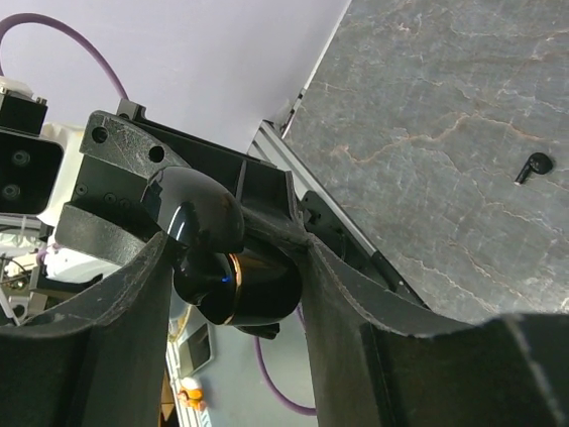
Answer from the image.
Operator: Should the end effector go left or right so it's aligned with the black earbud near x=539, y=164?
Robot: right
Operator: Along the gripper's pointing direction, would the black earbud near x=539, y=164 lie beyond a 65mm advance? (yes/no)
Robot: yes
